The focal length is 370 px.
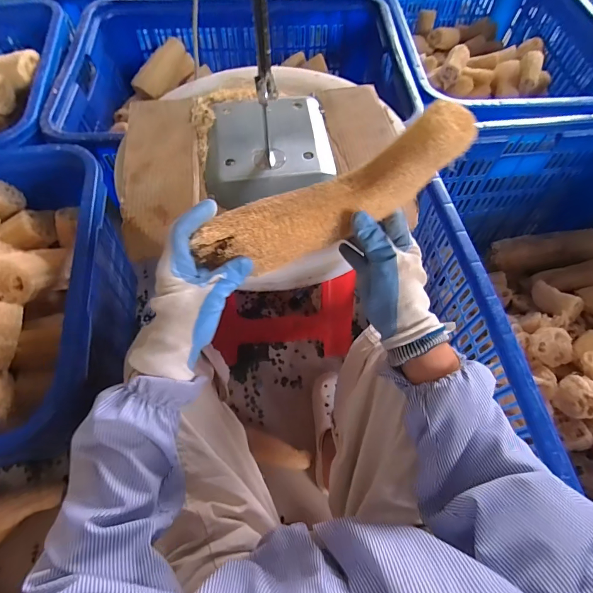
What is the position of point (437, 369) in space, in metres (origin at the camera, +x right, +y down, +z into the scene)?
(0.138, 0.072, 0.361)

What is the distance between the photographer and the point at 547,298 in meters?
0.843

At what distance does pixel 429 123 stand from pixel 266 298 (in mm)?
751

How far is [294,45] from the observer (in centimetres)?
113.3

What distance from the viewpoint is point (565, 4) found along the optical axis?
1145 millimetres

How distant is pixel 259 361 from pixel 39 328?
1.546 feet

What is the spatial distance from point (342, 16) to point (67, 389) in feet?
3.920

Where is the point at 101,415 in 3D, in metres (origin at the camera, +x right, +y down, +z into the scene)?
(-0.166, 0.102, 0.315)

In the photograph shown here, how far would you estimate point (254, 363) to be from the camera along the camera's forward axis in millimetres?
934

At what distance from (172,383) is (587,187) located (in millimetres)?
1089

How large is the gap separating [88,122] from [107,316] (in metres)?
0.502

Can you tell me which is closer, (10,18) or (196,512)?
(196,512)

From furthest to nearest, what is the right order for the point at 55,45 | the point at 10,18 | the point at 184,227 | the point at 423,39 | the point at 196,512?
the point at 423,39 → the point at 10,18 → the point at 55,45 → the point at 196,512 → the point at 184,227

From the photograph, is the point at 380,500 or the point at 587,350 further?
the point at 587,350

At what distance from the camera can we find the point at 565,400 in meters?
0.682

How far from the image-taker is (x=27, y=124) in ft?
2.525

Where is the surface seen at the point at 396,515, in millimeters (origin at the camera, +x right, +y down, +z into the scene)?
(113, 246, 414)

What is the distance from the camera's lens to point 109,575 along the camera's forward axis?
278mm

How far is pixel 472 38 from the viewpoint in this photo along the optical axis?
133.4 centimetres

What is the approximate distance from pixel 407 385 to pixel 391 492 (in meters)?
0.142

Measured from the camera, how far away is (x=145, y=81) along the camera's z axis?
40.14 inches

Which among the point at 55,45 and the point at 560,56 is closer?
the point at 55,45

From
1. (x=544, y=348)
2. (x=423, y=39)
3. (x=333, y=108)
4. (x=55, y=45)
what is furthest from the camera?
(x=423, y=39)
